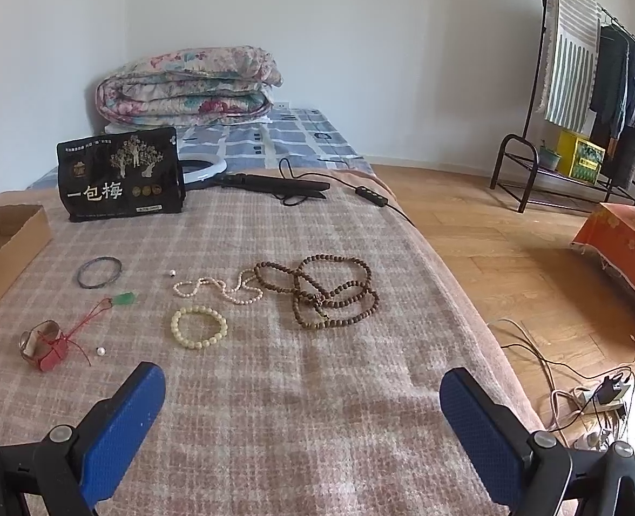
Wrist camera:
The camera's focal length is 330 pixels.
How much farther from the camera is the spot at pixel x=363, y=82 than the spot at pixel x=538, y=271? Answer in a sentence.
The front-to-back separation from the spot at pixel x=538, y=271 back to the spot at pixel x=363, y=82 is 513 millimetres.
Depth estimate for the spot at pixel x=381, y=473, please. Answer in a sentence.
The range from the camera to the spot at pixel x=381, y=473 is 221 millimetres.
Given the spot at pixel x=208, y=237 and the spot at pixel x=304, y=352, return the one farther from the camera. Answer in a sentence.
Given the spot at pixel x=208, y=237 and the spot at pixel x=304, y=352, the farther one from the lens is the spot at pixel x=208, y=237.
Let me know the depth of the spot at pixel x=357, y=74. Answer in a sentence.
Looking through the camera, the spot at pixel x=357, y=74 is about 1593 millimetres away.
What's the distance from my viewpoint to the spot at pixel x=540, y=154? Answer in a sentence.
Relative to the camera, the spot at pixel x=540, y=154 sits at a depth of 1561 millimetres.
